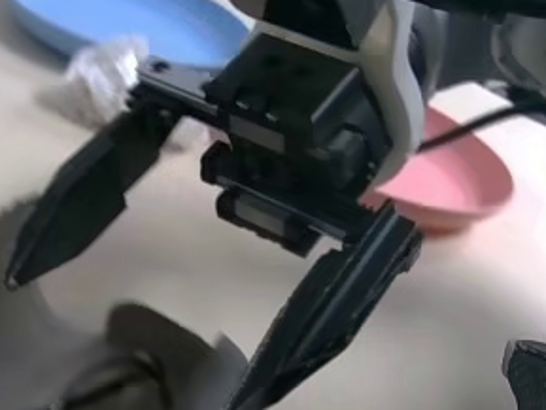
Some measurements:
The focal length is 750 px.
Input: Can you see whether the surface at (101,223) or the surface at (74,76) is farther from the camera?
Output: The surface at (74,76)
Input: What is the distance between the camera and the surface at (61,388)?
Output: Around 24.9 cm
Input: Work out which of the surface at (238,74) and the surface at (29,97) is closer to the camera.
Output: The surface at (238,74)
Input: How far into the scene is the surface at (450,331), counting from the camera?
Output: Around 37.8 cm
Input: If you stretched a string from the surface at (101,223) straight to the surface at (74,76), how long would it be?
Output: Around 21.0 cm
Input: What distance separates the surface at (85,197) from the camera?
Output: Around 23.5 cm
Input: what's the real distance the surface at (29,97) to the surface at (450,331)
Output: Around 27.0 cm
